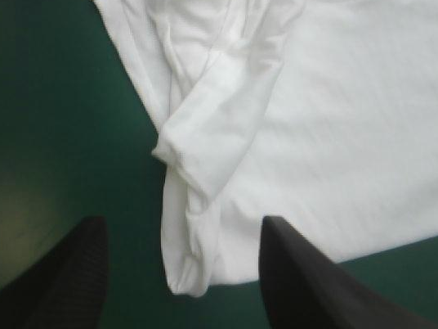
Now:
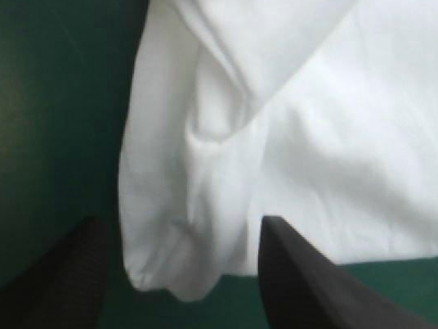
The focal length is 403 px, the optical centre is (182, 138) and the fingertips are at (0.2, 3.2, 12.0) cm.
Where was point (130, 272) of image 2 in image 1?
[170, 286]
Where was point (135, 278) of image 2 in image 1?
[173, 289]
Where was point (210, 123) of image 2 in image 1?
[194, 208]
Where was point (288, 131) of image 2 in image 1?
[233, 210]
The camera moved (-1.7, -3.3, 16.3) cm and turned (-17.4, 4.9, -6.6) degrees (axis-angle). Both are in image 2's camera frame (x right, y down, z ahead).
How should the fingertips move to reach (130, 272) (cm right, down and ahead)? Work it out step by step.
Same point in image 1: (170, 286)
Lens distortion: small
With the camera's turn undone = (170, 286) rotated by (17.4, -4.9, 6.6) degrees = (128, 154)
Disparity in y = 154 - 272 = -118 px
Pixels from centre = 154 - 138 = 16 px
Depth = (focal length * move down - pixels from centre * move ahead) / disparity = (403 * (-3.3) - 16 * 16.3) / (-118) = (-1329.9 - 260.8) / (-118) = -1590.7 / (-118) = 13.5 cm
Right of the camera = (x - centre x) * depth / focal length = (130 - 182) * 13.5 / 403 = -1.7 cm
Down from the camera = (y - centre y) * depth / focal length = (272 - 138) * 13.5 / 403 = 4.5 cm
From the fingertips = (right, down, depth) - fingertips = (-1.7, 4.5, 13.5) - (0.2, 3.2, 12.0) = (-1.9, 1.3, 1.5) cm
Between the fingers? maybe
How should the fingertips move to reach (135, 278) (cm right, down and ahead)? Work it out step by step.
Same point in image 1: (173, 289)
Lens distortion: small
With the camera's turn undone = (173, 289) rotated by (17.4, -4.9, 6.6) degrees = (130, 157)
Disparity in y = 157 - 278 = -121 px
Pixels from centre = 157 - 138 = 19 px
Depth = (focal length * move down - pixels from centre * move ahead) / disparity = (403 * (-3.3) - 19 * 16.3) / (-121) = (-1329.9 - 309.7) / (-121) = -1639.6 / (-121) = 13.6 cm
Right of the camera = (x - centre x) * depth / focal length = (135 - 182) * 13.6 / 403 = -1.6 cm
Down from the camera = (y - centre y) * depth / focal length = (278 - 138) * 13.6 / 403 = 4.7 cm
From the fingertips = (right, down, depth) - fingertips = (-1.6, 4.7, 13.6) - (0.2, 3.2, 12.0) = (-1.8, 1.5, 1.6) cm
Between the fingers? no
